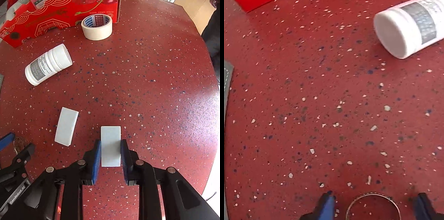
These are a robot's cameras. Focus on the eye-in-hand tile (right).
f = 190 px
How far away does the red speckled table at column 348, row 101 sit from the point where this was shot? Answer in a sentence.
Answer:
The depth of the red speckled table at column 348, row 101 is 0.130 m.
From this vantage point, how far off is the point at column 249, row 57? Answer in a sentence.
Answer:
In camera coordinates, the point at column 249, row 57 has a depth of 0.169 m.
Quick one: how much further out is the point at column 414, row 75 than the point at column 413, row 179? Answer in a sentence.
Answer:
Seen from the camera, the point at column 414, row 75 lies further off than the point at column 413, row 179 by about 0.021 m.
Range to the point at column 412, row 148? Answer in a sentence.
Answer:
The point at column 412, row 148 sits 0.111 m from the camera.
